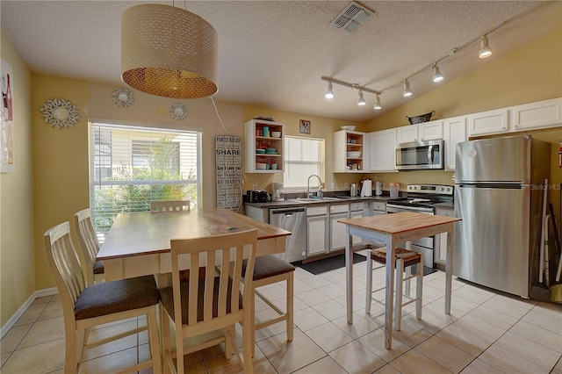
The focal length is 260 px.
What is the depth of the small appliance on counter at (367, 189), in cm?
473.8
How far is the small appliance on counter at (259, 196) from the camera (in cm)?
374.9
